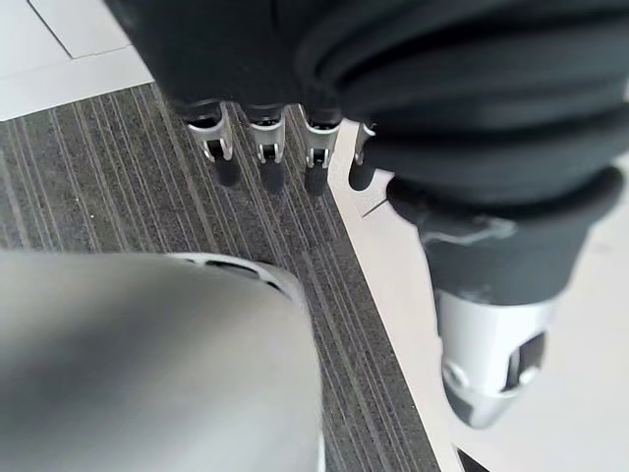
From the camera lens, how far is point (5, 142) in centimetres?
56.7

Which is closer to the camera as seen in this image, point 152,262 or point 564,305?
point 152,262

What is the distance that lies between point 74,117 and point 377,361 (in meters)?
0.759

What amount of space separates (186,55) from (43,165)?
0.714 m

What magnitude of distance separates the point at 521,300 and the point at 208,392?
0.254 ft

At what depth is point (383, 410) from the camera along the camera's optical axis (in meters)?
0.610

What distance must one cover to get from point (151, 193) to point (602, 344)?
2.192ft

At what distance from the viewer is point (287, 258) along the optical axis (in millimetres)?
619

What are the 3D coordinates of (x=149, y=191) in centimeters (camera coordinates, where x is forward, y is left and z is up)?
(59.4, 33.3, 12.1)

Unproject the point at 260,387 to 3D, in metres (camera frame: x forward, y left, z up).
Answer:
(0.095, 0.019, -0.041)

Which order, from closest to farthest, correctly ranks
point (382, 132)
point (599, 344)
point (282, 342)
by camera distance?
1. point (382, 132)
2. point (282, 342)
3. point (599, 344)

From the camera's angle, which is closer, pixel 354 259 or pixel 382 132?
pixel 382 132

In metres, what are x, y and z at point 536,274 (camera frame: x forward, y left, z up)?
(0.060, -0.041, -0.004)

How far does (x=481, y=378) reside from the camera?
0.080 meters

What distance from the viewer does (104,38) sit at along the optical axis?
0.503 m

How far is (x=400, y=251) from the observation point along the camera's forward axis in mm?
437

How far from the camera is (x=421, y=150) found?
53mm

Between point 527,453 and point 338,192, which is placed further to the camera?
point 338,192

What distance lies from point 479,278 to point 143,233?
64.0cm

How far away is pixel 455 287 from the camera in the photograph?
67 millimetres

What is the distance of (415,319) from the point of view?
1.557ft

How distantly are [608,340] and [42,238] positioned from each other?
0.785 metres

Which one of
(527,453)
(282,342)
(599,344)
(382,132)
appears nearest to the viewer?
(382,132)
